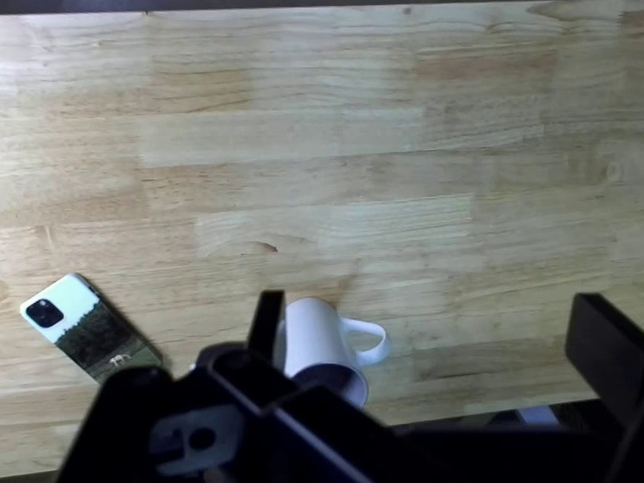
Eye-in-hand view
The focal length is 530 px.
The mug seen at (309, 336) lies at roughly 52.3 cm from the camera.
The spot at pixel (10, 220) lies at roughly 51.8 cm from the camera.
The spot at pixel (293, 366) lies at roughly 49.2 cm from the camera.
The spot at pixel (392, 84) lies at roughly 51.3 cm from the camera.
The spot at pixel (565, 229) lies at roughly 60.8 cm from the camera.
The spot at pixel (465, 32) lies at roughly 50.2 cm from the camera.
